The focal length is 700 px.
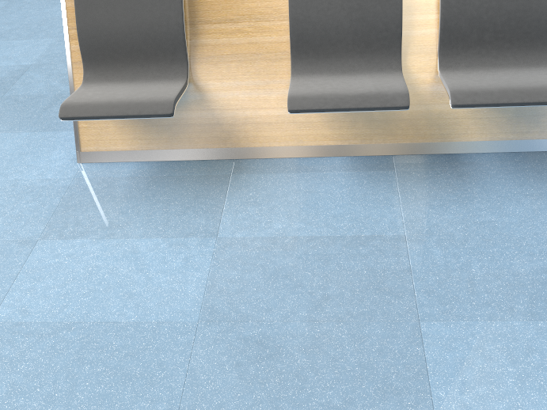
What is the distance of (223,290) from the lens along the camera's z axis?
2512 millimetres

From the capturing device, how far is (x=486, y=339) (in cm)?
223

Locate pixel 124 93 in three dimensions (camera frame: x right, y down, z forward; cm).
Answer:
(-65, -49, 306)

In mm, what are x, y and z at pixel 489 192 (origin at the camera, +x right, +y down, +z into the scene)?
(901, -51, 2939)

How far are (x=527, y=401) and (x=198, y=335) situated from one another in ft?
3.39

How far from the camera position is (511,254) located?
258 cm

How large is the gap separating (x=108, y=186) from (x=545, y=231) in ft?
6.11

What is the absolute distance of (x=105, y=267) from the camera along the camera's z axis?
105 inches

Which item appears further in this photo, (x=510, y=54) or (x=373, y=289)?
(x=510, y=54)

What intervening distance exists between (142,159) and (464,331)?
1.77 meters

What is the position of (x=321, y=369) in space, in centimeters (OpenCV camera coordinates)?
(15, 51, 216)

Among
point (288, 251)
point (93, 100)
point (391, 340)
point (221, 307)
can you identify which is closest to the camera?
point (391, 340)

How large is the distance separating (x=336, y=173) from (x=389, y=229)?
1.60 feet

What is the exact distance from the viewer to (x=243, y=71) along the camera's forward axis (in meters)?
3.23

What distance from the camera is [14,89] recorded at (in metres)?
4.23

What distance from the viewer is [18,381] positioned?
220cm

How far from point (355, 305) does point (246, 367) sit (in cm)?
45

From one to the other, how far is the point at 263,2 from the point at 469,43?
0.92 m

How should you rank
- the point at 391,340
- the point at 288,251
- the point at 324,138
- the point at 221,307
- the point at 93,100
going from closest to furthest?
the point at 391,340
the point at 221,307
the point at 288,251
the point at 93,100
the point at 324,138

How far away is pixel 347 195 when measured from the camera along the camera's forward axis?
2993 millimetres

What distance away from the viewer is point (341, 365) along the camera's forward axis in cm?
217

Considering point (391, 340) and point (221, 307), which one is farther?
point (221, 307)

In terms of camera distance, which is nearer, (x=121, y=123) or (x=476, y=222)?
(x=476, y=222)
